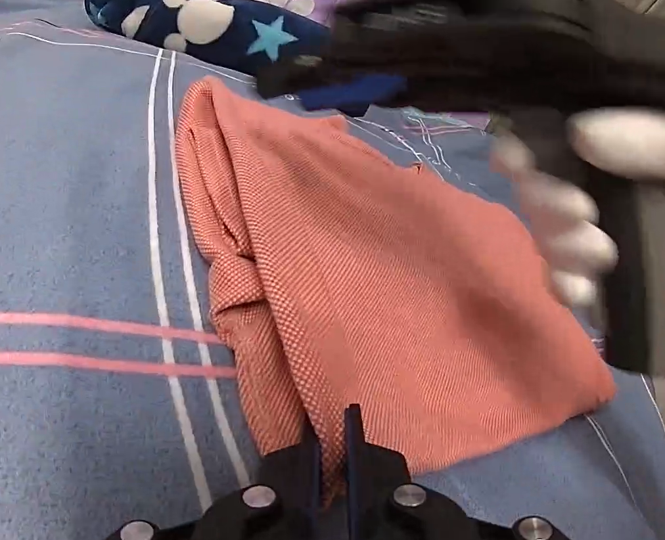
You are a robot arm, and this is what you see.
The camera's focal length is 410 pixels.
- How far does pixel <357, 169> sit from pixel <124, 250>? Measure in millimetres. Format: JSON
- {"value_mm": 172}
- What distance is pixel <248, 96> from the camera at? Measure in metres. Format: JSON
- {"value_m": 0.314}
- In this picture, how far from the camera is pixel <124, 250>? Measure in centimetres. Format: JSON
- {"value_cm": 13.8}
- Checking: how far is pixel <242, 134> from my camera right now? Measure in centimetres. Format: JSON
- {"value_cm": 21.0}
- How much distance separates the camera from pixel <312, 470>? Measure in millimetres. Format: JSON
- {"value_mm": 89}
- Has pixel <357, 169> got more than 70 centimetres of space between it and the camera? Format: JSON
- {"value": false}
